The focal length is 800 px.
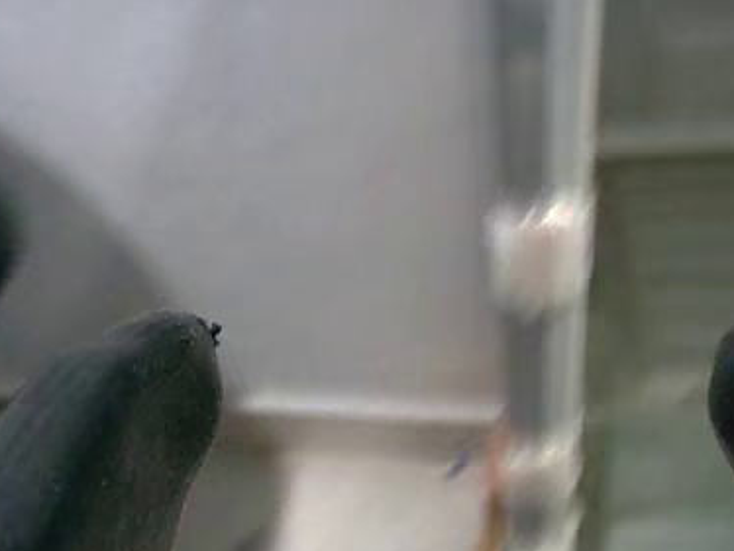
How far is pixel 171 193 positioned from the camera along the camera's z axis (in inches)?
34.04

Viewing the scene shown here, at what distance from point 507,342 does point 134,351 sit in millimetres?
246

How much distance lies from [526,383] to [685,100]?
13.8 cm

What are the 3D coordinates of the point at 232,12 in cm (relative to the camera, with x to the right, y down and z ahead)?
(-12.0, -23.5, 73.1)

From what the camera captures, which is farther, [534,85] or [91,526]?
[534,85]

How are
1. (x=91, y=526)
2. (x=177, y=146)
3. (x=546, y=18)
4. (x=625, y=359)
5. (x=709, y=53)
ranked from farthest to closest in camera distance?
(x=177, y=146)
(x=625, y=359)
(x=709, y=53)
(x=546, y=18)
(x=91, y=526)

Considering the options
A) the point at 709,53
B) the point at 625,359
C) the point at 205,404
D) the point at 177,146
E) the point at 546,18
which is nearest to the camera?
the point at 205,404

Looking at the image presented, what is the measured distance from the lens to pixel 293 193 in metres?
0.84

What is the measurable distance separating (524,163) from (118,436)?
0.21 metres

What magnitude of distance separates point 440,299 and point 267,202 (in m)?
0.21

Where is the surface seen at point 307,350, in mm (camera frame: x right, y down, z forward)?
(-70, 89, 944)

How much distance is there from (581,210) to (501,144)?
4.1 cm

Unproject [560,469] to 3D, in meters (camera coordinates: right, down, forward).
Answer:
(0.088, 0.089, 0.354)

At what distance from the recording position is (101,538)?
69mm

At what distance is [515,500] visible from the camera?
1.209 ft

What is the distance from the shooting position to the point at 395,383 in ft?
3.11

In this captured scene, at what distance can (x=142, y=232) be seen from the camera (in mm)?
896

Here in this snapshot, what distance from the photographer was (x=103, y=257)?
924 mm

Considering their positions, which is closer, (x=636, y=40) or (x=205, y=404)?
(x=205, y=404)

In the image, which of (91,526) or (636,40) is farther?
(636,40)

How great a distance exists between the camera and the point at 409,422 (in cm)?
96.3

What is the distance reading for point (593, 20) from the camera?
0.798ft
